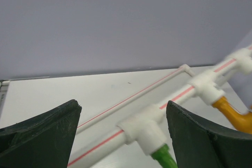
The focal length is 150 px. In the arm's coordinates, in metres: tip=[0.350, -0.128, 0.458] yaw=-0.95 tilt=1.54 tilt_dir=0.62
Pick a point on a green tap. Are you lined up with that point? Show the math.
Green tap: at (164, 157)
Going straight down, the gripper lands at: (115, 130)
Gap right in the image ≈ 0.066 m
Gap up in the image ≈ -0.031 m
Image right, in the arm's axes = (cos(yaw), sin(yaw)) = (cos(-0.95), sin(-0.95)) = (0.582, -0.813)
Image up, in the arm's axes = (-sin(yaw), cos(yaw)) = (0.813, 0.582)
Move = gap right · image right + gap up · image up = 0.066 · (0.582, -0.813) + (-0.031) · (0.813, 0.582) = (0.013, -0.072) m
Target = tip + move = (0.350, -0.128) + (0.013, -0.072) = (0.363, -0.200) m
Length of the move = √(0.013² + (-0.072)²) = 0.073 m
Lined up (within 0.02 m)? 0.073 ≥ 0.02, so no
